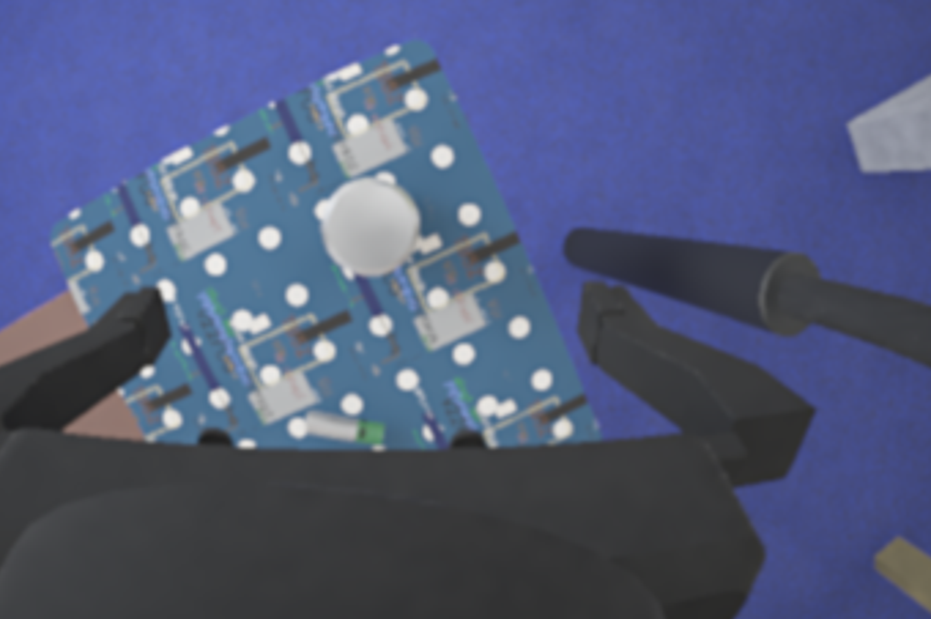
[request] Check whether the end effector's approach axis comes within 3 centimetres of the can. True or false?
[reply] false
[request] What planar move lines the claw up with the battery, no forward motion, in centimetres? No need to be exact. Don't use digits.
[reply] five centimetres to the left, twenty-eight centimetres down
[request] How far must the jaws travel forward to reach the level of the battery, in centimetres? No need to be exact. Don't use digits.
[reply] twenty-eight centimetres
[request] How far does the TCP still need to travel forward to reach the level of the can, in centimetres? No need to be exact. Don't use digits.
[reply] twenty-five centimetres
